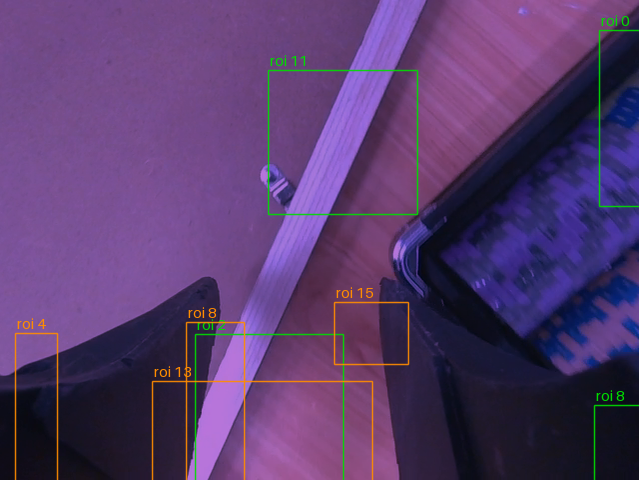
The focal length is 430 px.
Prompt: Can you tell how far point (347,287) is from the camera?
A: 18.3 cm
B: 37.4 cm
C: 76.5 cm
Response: A: 18.3 cm

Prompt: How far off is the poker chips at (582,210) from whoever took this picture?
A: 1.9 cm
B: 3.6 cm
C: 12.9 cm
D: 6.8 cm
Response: C: 12.9 cm

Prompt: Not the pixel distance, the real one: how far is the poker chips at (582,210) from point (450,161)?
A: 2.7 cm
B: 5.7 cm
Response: B: 5.7 cm

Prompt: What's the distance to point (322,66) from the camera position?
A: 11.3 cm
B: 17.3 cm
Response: B: 17.3 cm

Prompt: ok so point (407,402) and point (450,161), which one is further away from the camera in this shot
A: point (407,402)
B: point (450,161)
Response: B: point (450,161)

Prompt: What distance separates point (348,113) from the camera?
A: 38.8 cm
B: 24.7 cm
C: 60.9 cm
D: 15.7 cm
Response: D: 15.7 cm

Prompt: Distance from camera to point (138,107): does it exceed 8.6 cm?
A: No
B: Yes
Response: B: Yes

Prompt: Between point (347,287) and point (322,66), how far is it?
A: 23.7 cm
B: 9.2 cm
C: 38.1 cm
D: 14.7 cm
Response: B: 9.2 cm

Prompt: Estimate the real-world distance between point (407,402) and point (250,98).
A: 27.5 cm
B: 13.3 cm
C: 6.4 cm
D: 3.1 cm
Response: B: 13.3 cm

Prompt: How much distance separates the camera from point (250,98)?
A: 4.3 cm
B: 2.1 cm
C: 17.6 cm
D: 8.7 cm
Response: C: 17.6 cm

